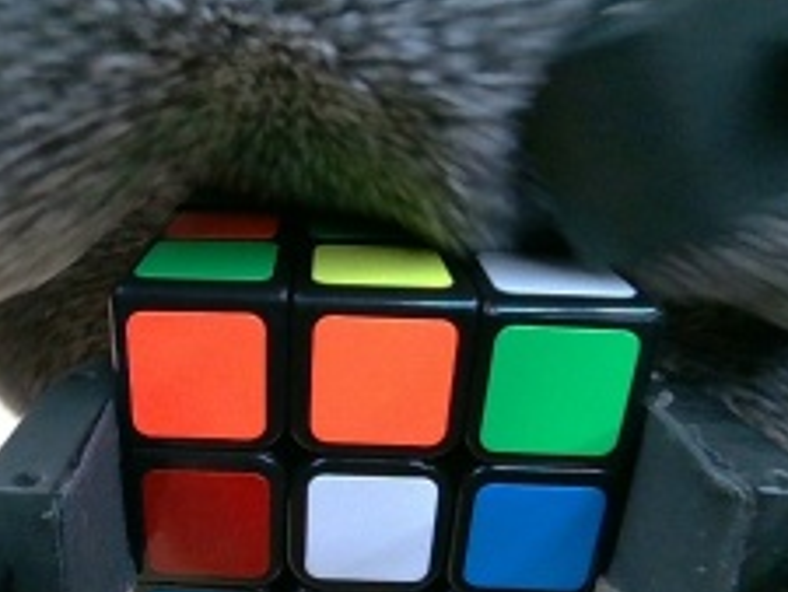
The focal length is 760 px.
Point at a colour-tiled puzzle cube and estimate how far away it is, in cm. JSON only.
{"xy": [379, 390], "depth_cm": 8.2}
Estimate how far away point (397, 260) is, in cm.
8.6
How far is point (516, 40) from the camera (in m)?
0.07
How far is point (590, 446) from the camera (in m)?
0.08
